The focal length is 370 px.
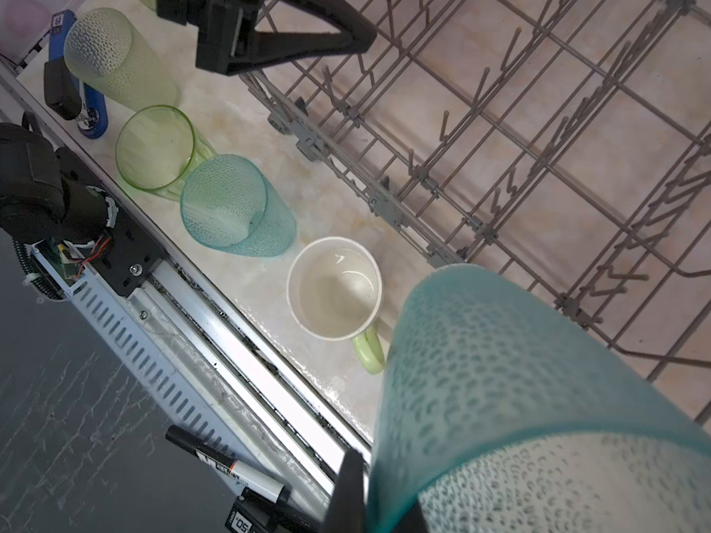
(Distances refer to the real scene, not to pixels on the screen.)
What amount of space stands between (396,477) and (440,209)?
360 mm

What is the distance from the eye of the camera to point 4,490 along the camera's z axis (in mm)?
447

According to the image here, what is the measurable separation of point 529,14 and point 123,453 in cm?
65.7

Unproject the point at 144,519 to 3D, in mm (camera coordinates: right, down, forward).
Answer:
(-228, 257, 417)

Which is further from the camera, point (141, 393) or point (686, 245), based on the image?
point (141, 393)

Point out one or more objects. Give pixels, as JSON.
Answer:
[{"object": "teal dimpled cup", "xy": [561, 431]}]

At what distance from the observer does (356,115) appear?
1.303 ft

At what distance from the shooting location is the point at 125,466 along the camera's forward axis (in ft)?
1.404

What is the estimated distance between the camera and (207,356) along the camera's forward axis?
0.433 meters

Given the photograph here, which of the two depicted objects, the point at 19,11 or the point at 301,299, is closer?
the point at 301,299

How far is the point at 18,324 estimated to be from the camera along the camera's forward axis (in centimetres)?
47.3

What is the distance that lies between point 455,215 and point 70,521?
531 millimetres

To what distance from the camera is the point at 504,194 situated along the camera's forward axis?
39.5 cm

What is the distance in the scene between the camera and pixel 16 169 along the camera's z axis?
34.1 cm

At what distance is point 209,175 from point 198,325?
18.1 centimetres

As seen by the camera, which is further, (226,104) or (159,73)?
(226,104)

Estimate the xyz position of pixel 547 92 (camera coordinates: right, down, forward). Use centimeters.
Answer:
(21.3, -18.0, 39.8)

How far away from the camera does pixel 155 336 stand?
0.443 meters
